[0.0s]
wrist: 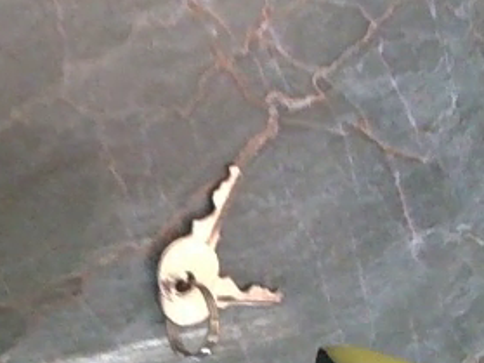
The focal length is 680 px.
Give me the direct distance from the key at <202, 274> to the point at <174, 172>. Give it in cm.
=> 2.4 centimeters.
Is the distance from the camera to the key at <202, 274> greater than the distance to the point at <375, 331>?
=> No.
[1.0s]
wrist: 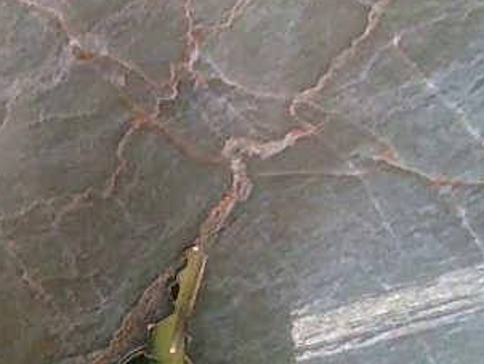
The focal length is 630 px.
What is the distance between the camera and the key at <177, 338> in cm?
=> 10.2 centimeters.
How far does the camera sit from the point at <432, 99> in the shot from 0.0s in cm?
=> 16.9 centimeters.
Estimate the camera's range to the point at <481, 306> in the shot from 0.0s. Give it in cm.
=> 19.2 centimeters.
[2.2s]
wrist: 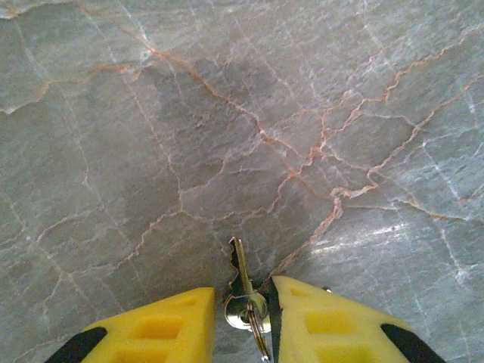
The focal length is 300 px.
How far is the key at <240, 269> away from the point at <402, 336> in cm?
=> 4.6 centimeters.
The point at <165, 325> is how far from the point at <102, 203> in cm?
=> 3.8 centimeters.
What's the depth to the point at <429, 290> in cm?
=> 10.0 centimeters.
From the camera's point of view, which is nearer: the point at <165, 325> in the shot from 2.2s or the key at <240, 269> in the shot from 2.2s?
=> The point at <165, 325> in the shot from 2.2s.
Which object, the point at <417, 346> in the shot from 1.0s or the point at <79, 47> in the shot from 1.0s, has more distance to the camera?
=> The point at <417, 346> in the shot from 1.0s.
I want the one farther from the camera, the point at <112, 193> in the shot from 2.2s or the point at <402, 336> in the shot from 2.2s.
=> The point at <112, 193> in the shot from 2.2s.
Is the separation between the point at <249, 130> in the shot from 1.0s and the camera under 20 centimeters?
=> Yes.
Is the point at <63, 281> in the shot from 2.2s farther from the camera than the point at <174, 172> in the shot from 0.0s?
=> No.
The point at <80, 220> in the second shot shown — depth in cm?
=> 9.6 centimeters.
